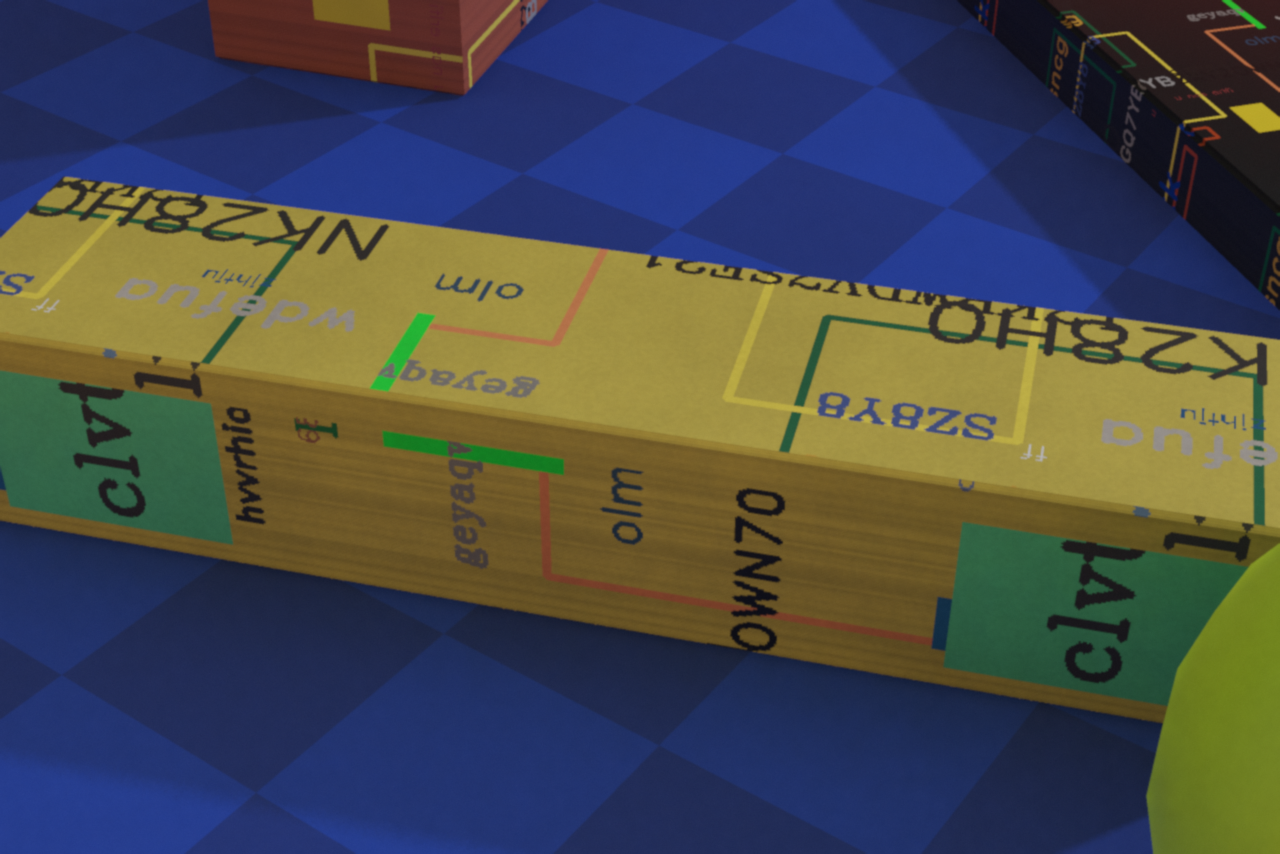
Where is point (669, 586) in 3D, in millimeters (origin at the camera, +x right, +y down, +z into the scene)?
(4, 22, 266)

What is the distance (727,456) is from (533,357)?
3.3 centimetres

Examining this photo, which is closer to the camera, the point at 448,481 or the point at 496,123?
the point at 448,481

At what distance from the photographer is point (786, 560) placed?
25.8 centimetres

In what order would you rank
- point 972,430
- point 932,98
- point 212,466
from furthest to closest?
1. point 932,98
2. point 212,466
3. point 972,430

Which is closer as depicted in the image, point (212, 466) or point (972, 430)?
point (972, 430)

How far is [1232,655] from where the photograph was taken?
0.627 feet

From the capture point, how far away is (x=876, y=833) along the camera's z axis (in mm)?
244

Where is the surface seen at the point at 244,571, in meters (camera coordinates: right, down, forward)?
(-0.058, 0.021, 0.284)

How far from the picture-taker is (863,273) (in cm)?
35.2

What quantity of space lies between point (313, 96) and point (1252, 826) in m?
0.28

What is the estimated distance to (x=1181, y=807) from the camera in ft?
0.63

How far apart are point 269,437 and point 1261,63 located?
0.734ft

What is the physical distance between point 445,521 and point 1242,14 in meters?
0.23

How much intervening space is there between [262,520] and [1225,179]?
18.8 cm

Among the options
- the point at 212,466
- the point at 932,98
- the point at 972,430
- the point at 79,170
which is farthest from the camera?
the point at 932,98

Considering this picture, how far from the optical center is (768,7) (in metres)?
0.45

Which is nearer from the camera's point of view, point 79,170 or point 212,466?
point 212,466

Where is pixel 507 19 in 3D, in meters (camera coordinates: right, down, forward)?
(-0.029, -0.090, 0.425)

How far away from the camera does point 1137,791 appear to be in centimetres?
25.0

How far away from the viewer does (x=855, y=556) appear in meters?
0.26

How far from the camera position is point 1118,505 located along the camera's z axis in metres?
0.24

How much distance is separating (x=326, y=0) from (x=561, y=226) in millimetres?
83
